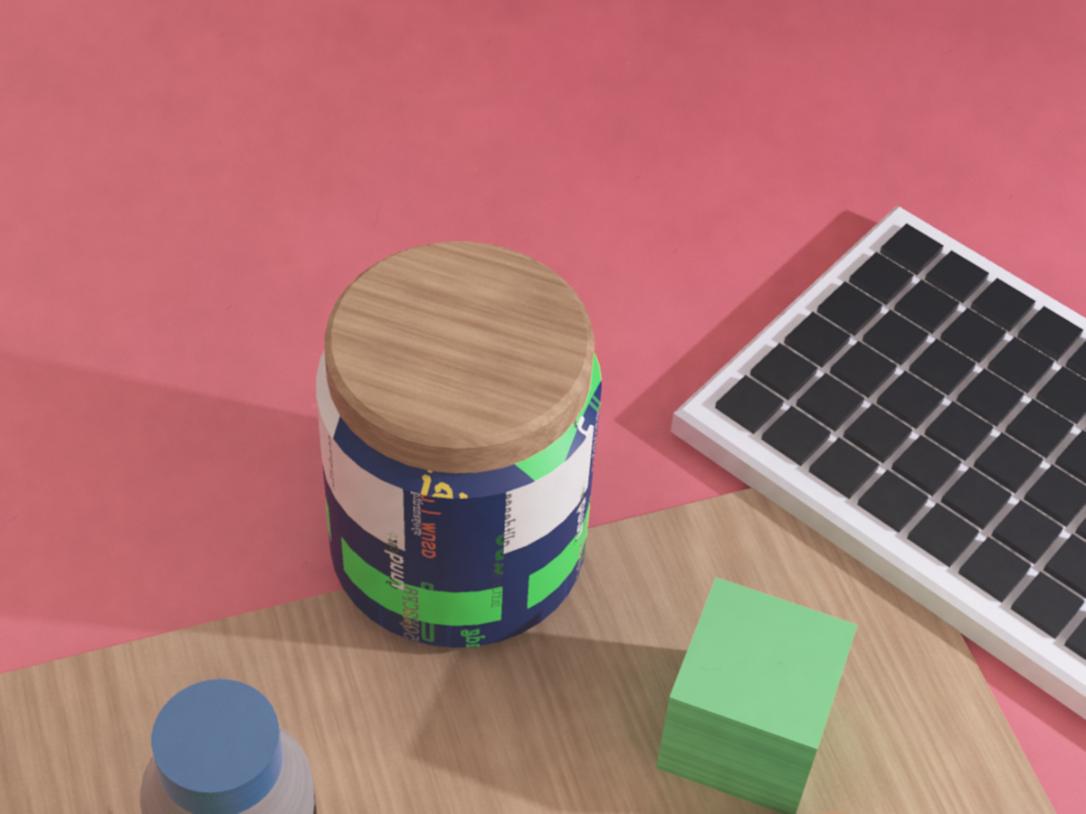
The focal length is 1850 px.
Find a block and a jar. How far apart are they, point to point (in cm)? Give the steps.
Block: pixel (754, 696), depth ≈ 50.7 cm
Jar: pixel (458, 441), depth ≈ 48.1 cm
Difference in the image plane ≈ 10.6 cm
Depth difference = 50.7 − 48.1 = 2.6 cm
Total distance = √(difference in the image plane² + depth difference²) = √(10.6² + 2.6²) = 10.9 cm
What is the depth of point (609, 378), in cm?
63.1
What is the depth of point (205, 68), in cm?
71.9
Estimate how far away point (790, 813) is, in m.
0.53
